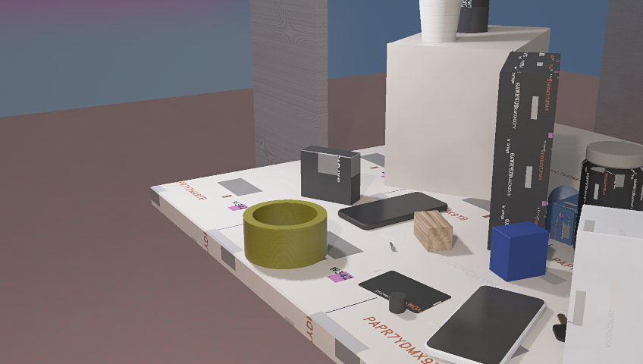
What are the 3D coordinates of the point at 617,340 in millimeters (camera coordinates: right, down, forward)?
(230, 123, 568)

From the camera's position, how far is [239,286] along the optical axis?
2.408m

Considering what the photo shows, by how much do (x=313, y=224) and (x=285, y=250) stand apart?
0.042m

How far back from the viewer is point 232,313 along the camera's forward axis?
7.321ft

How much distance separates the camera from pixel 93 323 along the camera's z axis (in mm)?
2179

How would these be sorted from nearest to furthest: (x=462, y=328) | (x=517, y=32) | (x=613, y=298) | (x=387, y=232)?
(x=613, y=298) < (x=462, y=328) < (x=387, y=232) < (x=517, y=32)

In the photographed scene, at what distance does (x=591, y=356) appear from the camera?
580 millimetres

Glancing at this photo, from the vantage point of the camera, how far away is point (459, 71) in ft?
3.273

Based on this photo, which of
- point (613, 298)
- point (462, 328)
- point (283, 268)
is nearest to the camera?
point (613, 298)

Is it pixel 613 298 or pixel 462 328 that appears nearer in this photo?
pixel 613 298

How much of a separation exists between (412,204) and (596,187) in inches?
10.37

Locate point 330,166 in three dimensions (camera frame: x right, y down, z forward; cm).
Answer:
(1.3, -2.2, 101.2)

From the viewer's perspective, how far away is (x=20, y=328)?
2.152 m

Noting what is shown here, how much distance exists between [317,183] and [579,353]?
51.4cm

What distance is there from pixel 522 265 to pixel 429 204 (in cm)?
22.8

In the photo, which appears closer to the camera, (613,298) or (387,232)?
(613,298)

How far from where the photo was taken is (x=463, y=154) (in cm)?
102.9

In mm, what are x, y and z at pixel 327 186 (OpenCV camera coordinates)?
(9, 6, 1024)

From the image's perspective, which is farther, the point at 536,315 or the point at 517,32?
the point at 517,32

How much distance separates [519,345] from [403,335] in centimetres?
10.4

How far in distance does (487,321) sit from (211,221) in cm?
41.4

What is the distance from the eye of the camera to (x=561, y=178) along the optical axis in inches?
44.26

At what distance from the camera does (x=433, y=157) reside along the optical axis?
1.050 metres
